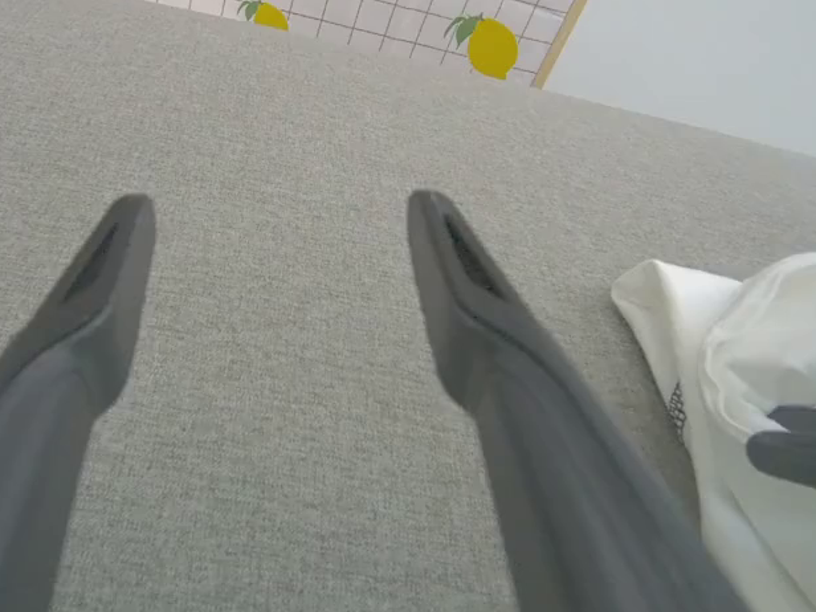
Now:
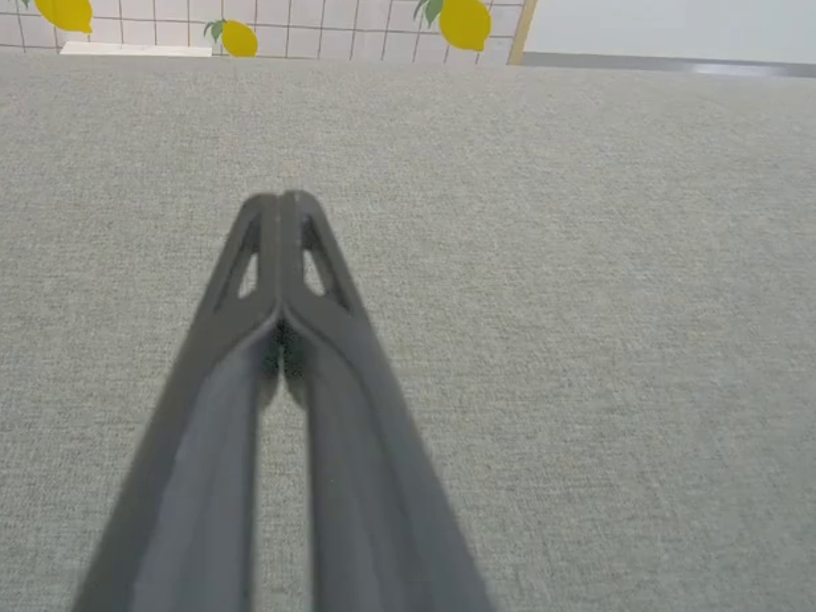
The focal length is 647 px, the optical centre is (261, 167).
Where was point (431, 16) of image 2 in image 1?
[461, 37]
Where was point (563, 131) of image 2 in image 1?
[596, 155]
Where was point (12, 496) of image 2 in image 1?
hidden
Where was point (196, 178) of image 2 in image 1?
[251, 128]
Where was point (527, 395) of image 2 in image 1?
hidden
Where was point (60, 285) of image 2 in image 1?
[117, 198]
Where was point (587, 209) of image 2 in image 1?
[614, 227]
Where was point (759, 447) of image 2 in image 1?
hidden
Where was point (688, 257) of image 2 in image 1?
hidden
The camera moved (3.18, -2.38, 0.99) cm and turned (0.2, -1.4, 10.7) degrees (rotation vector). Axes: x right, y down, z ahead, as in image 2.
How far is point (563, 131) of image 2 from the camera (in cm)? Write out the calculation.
Match in image 1: (596, 155)
Lens distortion: small
Corrected for the turn = (596, 155) rotated by (-0.2, 1.4, -10.7) degrees = (608, 93)
Parallax in x = 608 - 563 = 45 px
Pixels from centre = 608 - 261 = 347 px
Depth = (focal length × move right - pixels from centre × move ahead) / parallax = (647 × 3.18 - 347 × 0.99) / 45 = (2057.46 - 343.53) / 45 = 1713.93 / 45 = 38.1 cm
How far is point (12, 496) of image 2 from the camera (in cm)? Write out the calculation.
Match in image 1: hidden, so can't triangulate
Depth ≈ 19.7 cm
